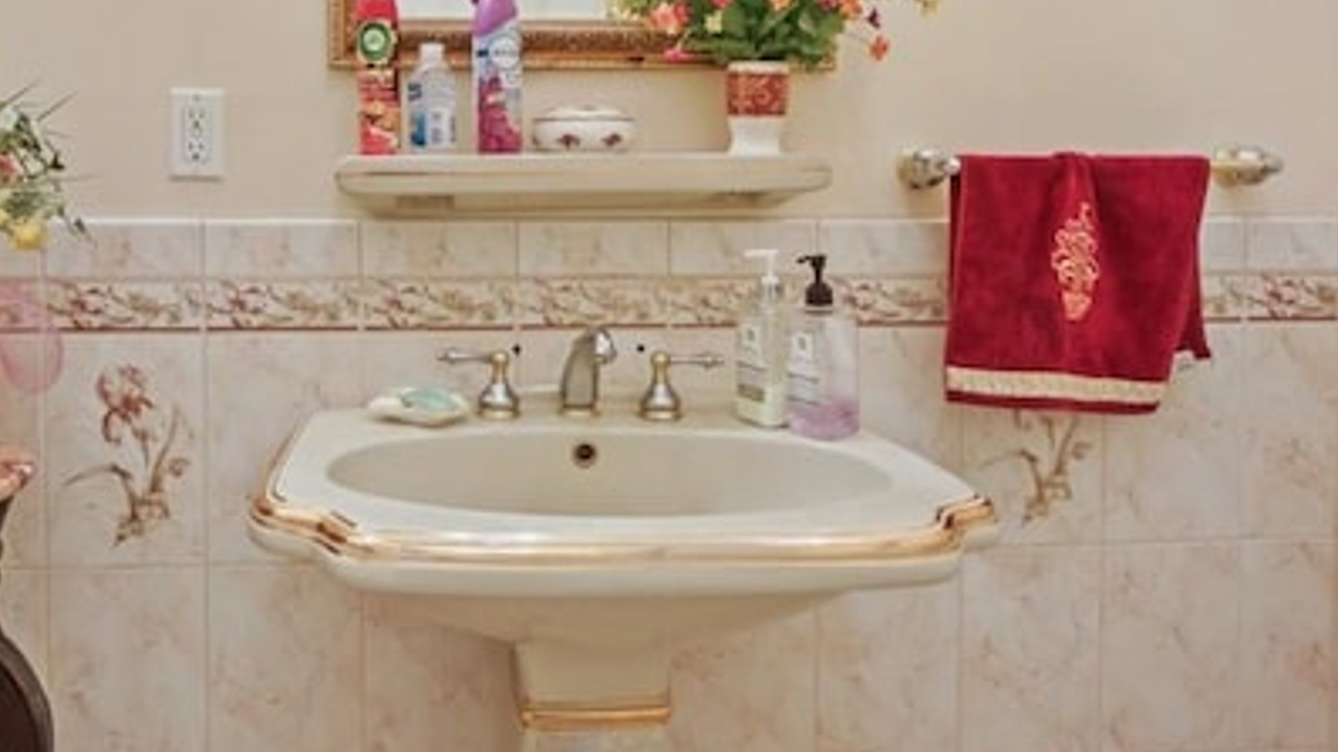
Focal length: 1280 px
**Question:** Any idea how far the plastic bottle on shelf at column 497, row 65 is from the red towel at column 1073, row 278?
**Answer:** 2.5 ft

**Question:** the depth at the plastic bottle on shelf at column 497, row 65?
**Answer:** 5.2 ft

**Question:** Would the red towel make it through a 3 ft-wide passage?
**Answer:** yes

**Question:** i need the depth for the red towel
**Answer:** 5.3 ft

